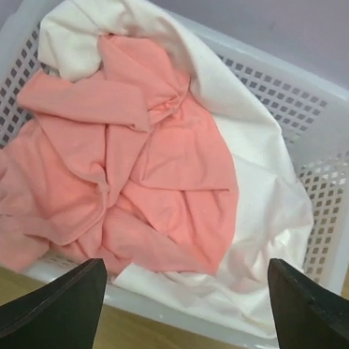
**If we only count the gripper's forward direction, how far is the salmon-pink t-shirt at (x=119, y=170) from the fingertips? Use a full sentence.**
Counting only the direction the gripper points, the salmon-pink t-shirt at (x=119, y=170) is ahead of the jaw tips by 178 mm.

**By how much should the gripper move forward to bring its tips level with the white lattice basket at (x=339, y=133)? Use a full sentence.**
Moving straight along its axis, the tool tip reaches the level of the white lattice basket at (x=339, y=133) after 231 mm.

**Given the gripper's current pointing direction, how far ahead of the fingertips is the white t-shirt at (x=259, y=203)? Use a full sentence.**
The fingertips would come level with the white t-shirt at (x=259, y=203) after a forward move of 192 mm.

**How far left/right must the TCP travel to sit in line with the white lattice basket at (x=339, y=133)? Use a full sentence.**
To be in line with the white lattice basket at (x=339, y=133), the fingertips should slide 150 mm right.

